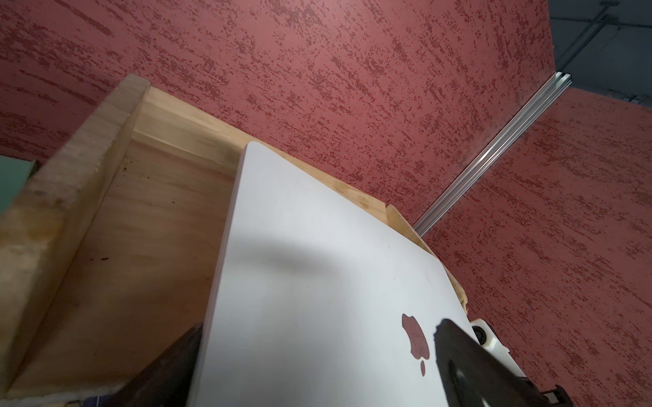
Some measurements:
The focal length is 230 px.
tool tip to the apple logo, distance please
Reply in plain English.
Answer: The fingertips are 11.2 cm from the apple logo.
